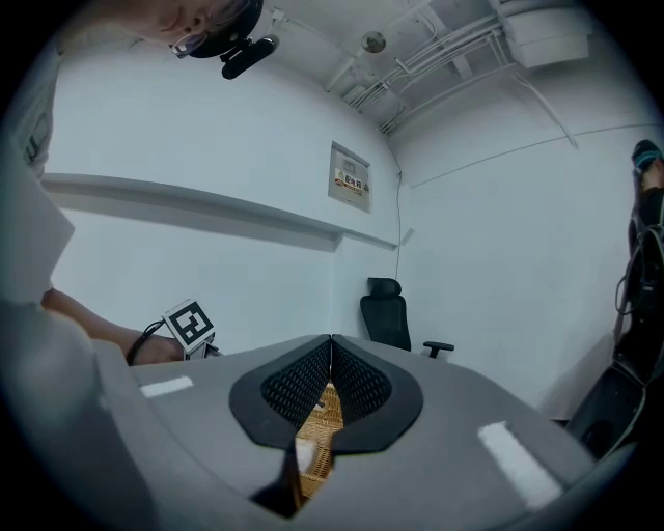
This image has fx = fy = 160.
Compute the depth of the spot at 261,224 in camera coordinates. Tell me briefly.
88.6 centimeters.
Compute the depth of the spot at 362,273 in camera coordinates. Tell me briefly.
119.4 centimeters.
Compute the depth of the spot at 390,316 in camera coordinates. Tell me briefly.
112.1 centimeters.
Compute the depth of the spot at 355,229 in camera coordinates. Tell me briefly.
111.5 centimeters.
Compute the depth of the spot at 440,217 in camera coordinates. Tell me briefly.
120.6 centimeters.
